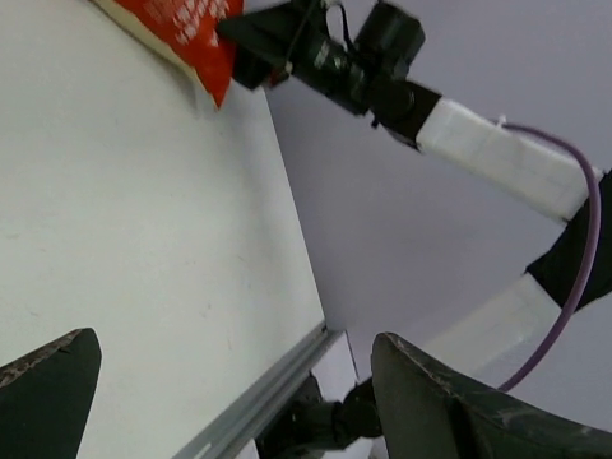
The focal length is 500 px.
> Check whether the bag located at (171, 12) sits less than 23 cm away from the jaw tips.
No.
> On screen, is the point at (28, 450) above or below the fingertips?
Below.
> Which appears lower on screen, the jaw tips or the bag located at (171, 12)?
The jaw tips.
